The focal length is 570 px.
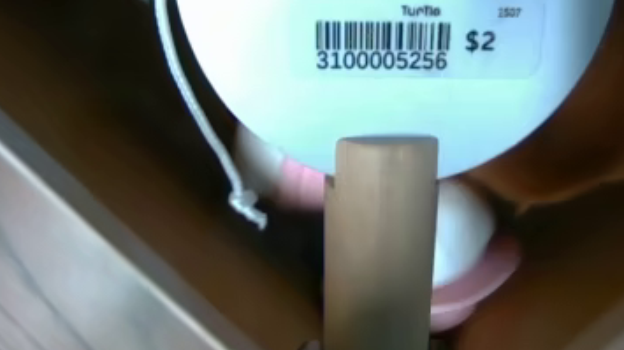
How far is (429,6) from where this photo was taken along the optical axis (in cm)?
7.2

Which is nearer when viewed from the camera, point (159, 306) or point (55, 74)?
point (55, 74)

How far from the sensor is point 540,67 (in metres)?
0.075

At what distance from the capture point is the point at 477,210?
0.561 feet

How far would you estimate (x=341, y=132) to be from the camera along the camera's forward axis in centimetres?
7.8

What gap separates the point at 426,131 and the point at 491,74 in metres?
0.011

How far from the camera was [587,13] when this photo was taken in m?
0.074

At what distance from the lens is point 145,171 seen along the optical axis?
181 mm

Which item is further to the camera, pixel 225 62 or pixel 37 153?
pixel 37 153

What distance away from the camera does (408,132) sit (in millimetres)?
77

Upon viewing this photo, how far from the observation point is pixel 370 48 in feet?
0.242

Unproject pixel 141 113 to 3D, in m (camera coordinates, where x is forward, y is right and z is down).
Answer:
(0.215, -0.061, -0.022)

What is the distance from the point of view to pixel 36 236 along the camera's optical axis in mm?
239

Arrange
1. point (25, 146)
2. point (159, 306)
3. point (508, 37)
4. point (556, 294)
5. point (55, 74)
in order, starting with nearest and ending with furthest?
point (508, 37), point (25, 146), point (556, 294), point (55, 74), point (159, 306)

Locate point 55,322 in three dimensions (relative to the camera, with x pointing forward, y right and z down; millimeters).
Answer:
(244, -104, 61)

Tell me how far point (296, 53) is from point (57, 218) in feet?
0.631

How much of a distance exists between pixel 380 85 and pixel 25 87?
118 millimetres

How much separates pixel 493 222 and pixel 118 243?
0.354 feet

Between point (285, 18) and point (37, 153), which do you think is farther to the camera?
point (37, 153)

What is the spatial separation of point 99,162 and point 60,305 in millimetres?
111

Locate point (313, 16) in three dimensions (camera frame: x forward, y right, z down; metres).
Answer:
(0.074, 0.000, -0.020)

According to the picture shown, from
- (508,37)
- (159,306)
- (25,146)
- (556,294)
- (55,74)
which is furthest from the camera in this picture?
(159,306)

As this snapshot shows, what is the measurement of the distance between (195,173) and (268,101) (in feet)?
0.456
